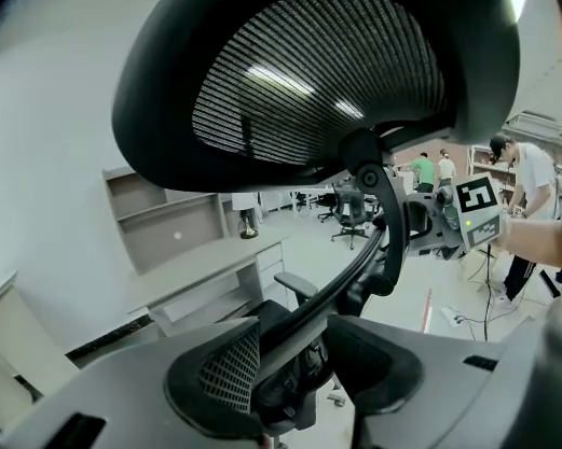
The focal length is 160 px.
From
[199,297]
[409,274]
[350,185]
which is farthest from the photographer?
[350,185]

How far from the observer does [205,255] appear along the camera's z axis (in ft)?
3.09

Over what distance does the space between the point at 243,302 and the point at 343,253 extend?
1546mm

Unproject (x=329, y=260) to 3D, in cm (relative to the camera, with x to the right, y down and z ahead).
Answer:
(63.1, 46.0, 201.6)

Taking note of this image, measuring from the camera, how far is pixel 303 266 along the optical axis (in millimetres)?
1944

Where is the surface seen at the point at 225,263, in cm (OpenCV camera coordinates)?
(-29.5, 20.3, 83.2)

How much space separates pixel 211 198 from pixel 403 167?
263.2cm

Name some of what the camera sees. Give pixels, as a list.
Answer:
- backrest [316,84]

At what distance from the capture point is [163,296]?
0.59 meters

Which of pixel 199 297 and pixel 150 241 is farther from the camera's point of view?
pixel 199 297

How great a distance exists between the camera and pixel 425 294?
1.16m

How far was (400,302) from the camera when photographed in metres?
1.17

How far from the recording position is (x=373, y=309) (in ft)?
3.83

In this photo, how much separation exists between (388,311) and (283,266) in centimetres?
101.4

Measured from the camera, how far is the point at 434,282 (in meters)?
1.27

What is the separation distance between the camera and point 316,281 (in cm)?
164.6

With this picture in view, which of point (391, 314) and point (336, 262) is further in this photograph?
point (336, 262)

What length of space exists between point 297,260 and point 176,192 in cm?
160.9
